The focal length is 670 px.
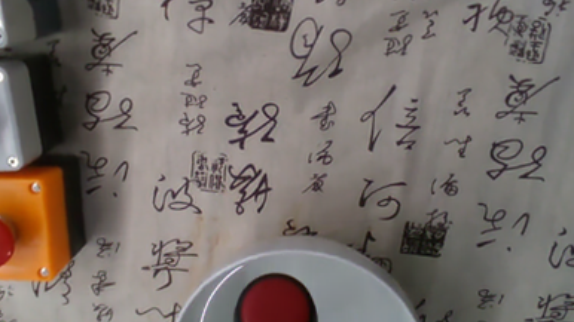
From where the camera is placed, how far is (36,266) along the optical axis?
48.5 cm

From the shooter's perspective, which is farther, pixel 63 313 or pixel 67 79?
pixel 63 313

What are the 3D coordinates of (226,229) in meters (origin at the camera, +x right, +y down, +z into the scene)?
(-0.048, 0.054, 0.529)

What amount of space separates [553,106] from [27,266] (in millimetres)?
393

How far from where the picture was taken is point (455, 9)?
1.532 feet

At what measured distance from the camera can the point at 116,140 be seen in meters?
0.515

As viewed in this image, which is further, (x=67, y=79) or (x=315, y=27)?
(x=67, y=79)

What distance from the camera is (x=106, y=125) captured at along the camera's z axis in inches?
20.16

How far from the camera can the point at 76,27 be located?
1.627ft

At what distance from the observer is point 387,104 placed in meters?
0.491

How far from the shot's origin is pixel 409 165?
500mm

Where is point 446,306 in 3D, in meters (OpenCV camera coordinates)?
(0.126, 0.115, 0.530)

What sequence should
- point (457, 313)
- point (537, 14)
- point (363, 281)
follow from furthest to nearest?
point (457, 313)
point (363, 281)
point (537, 14)

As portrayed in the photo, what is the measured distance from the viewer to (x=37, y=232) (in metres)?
0.478

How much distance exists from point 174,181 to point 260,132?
0.079 meters

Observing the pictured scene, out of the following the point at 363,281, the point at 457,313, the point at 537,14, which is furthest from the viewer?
the point at 457,313

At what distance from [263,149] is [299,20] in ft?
0.330

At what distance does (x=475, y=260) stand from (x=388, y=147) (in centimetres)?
11.2

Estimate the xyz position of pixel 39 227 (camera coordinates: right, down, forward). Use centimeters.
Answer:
(-17.5, 4.7, 47.7)

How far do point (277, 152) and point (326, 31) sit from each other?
98 millimetres

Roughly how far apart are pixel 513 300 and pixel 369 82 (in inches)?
8.06

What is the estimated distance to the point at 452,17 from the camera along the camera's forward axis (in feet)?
1.540

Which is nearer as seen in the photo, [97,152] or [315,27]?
[315,27]
